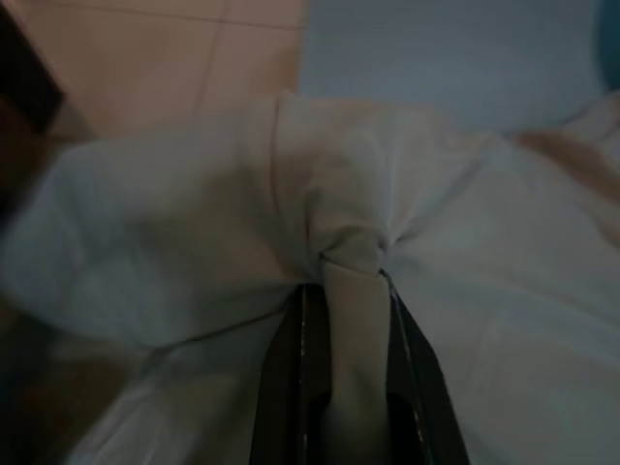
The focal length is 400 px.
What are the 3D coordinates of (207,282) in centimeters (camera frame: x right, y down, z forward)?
(-2.8, 1.3, 10.5)

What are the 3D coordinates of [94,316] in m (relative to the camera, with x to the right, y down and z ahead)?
(-0.063, 0.024, 0.114)

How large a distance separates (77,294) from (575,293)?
15.0cm

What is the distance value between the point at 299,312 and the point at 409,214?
1.82 inches

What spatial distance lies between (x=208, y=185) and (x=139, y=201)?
0.02 m

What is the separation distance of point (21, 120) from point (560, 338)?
108.3cm

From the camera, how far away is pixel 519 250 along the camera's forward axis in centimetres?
12.8

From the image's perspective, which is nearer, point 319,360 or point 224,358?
point 319,360

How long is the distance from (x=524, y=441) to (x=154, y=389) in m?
0.10

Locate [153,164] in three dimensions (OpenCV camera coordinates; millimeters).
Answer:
(-46, -19, 113)

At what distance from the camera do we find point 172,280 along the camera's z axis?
108 mm

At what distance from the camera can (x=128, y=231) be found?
0.11 metres

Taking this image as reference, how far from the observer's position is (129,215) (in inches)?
4.30

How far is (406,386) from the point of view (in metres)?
0.07

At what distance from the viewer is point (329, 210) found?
3.35 inches

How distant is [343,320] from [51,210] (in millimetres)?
90

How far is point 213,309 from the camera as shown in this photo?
10.7 cm

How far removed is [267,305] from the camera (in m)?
0.10

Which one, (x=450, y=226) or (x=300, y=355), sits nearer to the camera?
(x=300, y=355)

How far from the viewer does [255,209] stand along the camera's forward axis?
0.10m

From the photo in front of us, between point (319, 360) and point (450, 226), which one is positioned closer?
point (319, 360)
